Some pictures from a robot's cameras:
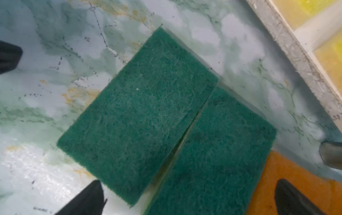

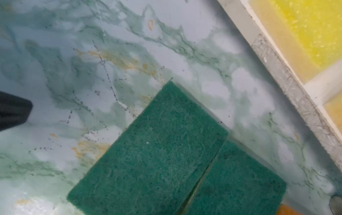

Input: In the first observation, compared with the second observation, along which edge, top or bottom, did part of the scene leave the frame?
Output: top
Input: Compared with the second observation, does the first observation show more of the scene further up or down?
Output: down
